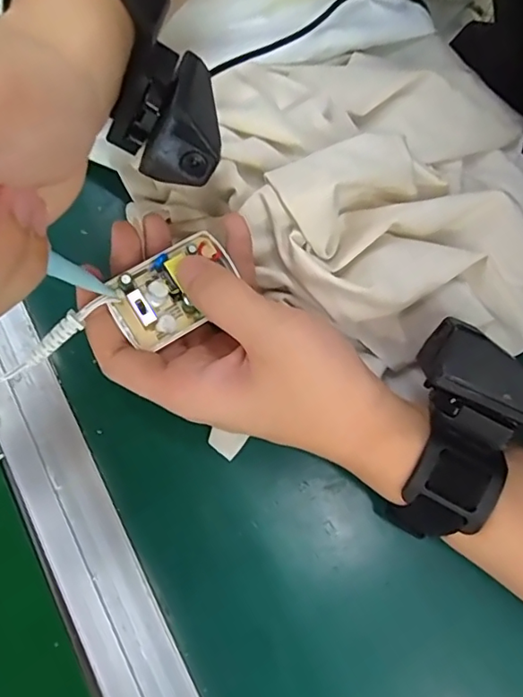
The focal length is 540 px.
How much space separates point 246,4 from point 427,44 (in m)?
0.116

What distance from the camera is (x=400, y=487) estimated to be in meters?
0.230

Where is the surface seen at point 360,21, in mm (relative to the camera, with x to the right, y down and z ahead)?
(59, -197, 327)

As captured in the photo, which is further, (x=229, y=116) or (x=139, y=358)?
(x=229, y=116)

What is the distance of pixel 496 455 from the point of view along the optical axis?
0.767ft

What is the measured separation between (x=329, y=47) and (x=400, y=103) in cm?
5.7

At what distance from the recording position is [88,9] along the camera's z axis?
16.9 centimetres

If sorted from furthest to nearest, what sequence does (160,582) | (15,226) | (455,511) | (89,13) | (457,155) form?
(457,155) → (160,582) → (455,511) → (89,13) → (15,226)

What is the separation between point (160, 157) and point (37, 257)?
84 mm

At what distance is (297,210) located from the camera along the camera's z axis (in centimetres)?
25.2

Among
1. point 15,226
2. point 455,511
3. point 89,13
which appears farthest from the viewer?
point 455,511

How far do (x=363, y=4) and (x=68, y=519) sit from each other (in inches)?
13.40

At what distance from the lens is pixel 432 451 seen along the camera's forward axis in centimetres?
22.7

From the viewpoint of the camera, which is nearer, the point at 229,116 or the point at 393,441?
the point at 393,441

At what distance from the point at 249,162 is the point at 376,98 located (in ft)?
0.261

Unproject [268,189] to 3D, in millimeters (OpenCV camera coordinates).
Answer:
(3, -77, 263)

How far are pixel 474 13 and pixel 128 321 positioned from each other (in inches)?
31.72

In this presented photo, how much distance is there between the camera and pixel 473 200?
0.893 feet

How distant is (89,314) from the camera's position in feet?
0.796

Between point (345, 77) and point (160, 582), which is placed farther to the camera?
point (345, 77)

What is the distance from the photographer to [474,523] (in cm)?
22.4

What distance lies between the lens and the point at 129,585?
0.894 feet

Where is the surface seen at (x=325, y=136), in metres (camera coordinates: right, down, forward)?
(0.033, -0.111, 0.285)
